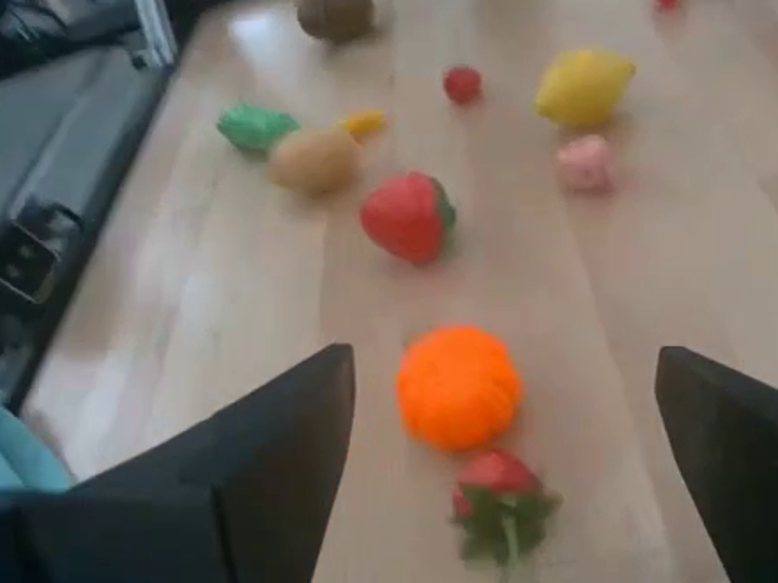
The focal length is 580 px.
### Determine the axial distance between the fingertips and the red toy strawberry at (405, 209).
~18.5 cm

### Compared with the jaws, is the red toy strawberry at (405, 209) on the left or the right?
left

